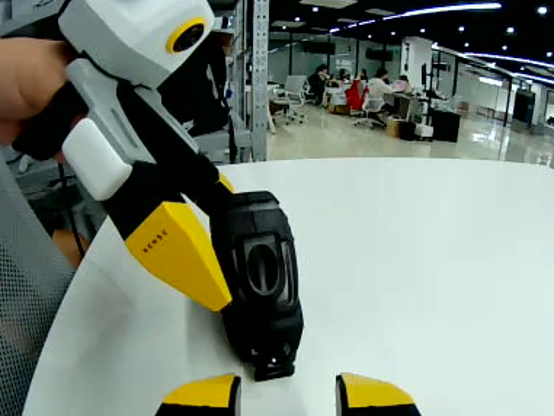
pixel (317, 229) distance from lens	31.8 cm.
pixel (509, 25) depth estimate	360.8 cm.
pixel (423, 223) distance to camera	33.2 cm.
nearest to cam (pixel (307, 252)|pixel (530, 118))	Pixel (307, 252).
